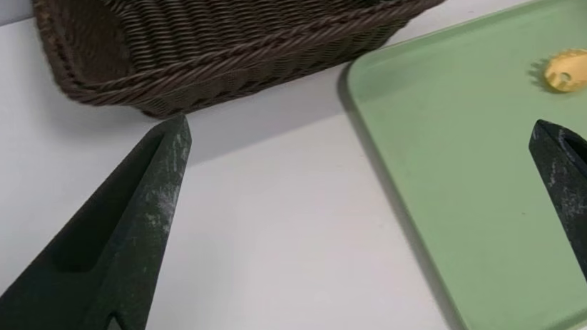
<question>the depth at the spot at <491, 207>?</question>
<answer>approx. 35.5 centimeters</answer>
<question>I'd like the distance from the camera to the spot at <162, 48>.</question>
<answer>approx. 41.9 centimeters</answer>
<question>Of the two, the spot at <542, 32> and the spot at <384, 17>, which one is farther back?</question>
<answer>the spot at <542, 32></answer>
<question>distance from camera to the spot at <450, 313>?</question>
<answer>approx. 32.8 centimeters</answer>
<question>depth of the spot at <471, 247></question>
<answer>approx. 34.3 centimeters</answer>
